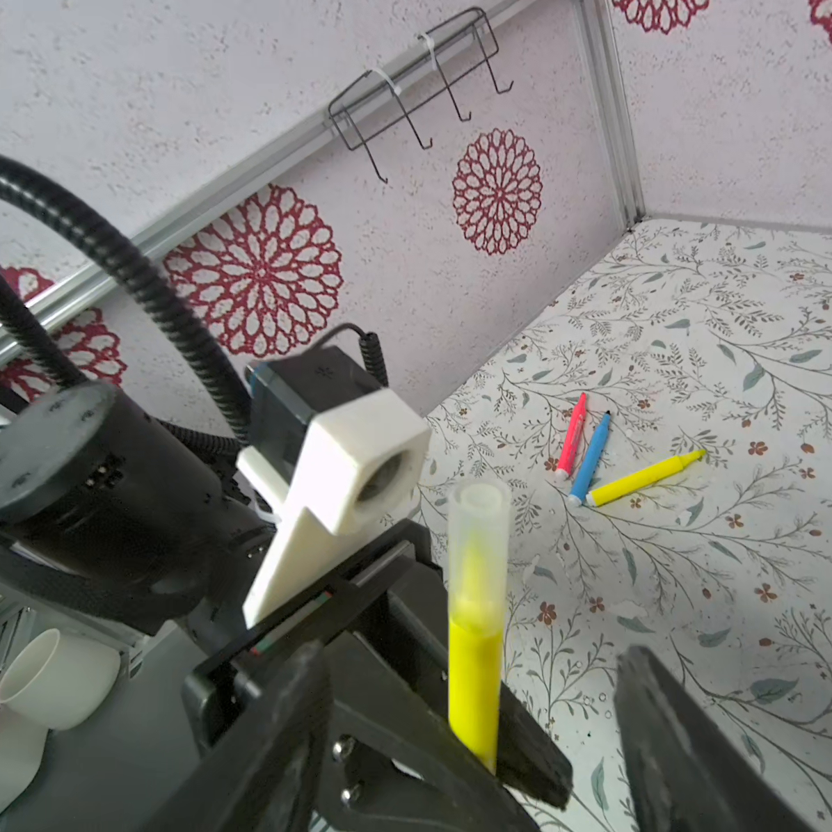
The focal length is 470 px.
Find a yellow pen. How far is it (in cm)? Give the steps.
Pixel: (634, 482)
Edge pixels: (589, 501), (705, 452)
Span in pixels = sqrt((705 - 589)^2 + (501 - 452)^2) = 126 px
Physical span ≈ 12.3 cm
Distance from the camera = focal length * physical span / span in pixels = 470 * 12.3 / 126 = 45.9 cm
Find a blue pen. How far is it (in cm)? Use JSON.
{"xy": [602, 430], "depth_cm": 53.1}
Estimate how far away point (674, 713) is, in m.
0.07
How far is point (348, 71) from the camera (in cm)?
56.8
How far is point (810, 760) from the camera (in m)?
0.29
